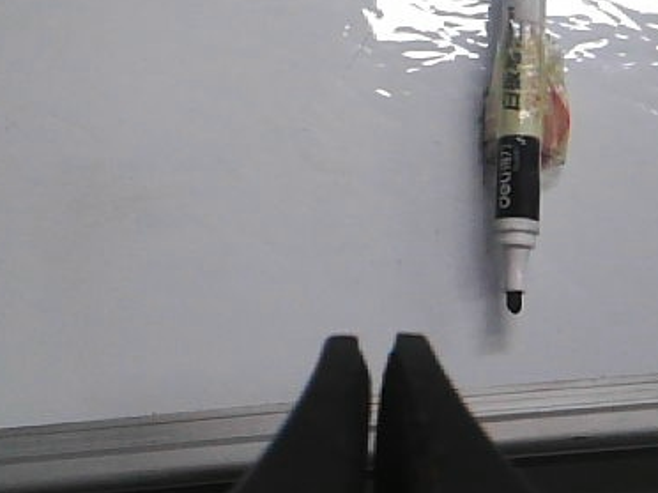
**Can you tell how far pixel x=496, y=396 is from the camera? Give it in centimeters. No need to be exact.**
29 cm

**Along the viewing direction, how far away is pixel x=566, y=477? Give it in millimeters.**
295 mm

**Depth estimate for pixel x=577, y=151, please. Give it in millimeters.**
306 mm

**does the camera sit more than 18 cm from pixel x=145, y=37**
yes

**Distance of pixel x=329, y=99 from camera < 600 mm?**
yes

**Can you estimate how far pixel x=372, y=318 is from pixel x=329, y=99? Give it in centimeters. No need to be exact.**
8 cm

